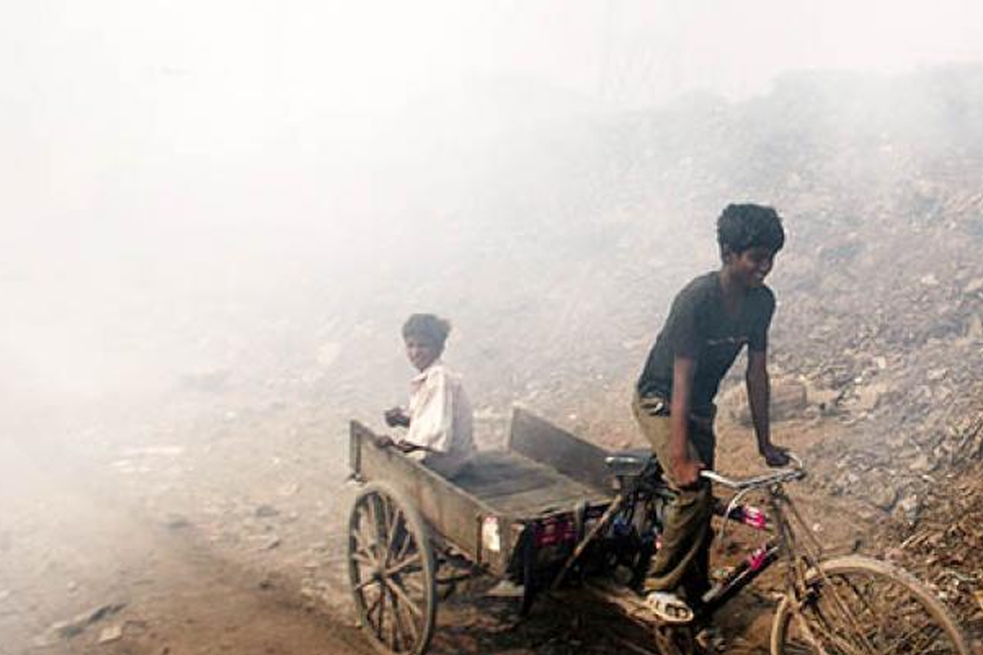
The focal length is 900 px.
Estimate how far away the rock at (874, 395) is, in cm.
742.8
